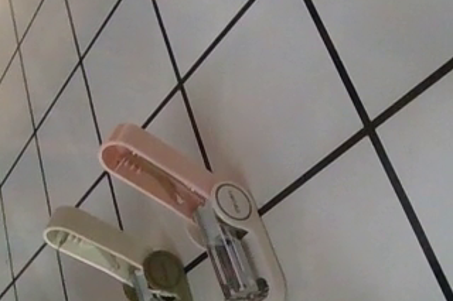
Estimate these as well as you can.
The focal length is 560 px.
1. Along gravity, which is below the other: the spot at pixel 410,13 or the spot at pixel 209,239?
the spot at pixel 410,13
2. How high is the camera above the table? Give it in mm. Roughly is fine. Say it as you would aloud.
one hundred ninety-one millimetres
